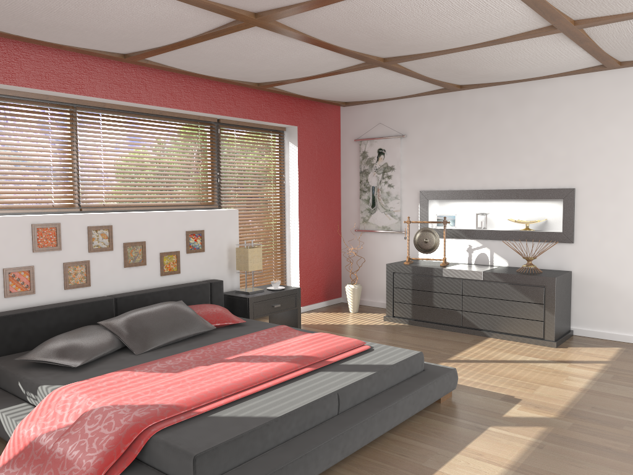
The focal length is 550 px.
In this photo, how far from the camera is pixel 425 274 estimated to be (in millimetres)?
5471

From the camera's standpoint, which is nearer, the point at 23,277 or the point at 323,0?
the point at 323,0

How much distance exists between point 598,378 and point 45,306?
3.92 metres

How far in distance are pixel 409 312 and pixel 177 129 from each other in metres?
2.91

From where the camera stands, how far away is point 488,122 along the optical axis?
5.54m

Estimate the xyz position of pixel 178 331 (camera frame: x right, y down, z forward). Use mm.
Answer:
(-961, 651, 3813)

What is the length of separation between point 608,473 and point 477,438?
633 millimetres

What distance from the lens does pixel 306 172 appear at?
20.5 ft

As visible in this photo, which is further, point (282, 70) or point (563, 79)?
point (563, 79)

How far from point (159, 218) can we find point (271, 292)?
1239 mm

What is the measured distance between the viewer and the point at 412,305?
5593 millimetres

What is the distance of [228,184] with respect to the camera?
223 inches

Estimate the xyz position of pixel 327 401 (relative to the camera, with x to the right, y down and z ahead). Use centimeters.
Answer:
(6, 83, 277)

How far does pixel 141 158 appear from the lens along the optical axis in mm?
4869

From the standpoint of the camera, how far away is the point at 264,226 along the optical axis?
238 inches

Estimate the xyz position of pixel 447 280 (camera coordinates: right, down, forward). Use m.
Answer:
(1.28, 0.42, 5.32)

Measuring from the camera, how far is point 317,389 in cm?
285

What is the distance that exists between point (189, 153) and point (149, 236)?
1.08 metres

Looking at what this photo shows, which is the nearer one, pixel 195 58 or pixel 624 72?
pixel 195 58

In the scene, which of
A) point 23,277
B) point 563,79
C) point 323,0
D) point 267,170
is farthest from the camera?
point 267,170

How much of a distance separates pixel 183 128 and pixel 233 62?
1.23 metres

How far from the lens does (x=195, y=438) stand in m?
2.29

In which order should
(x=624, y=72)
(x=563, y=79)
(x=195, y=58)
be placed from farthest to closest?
(x=563, y=79)
(x=624, y=72)
(x=195, y=58)
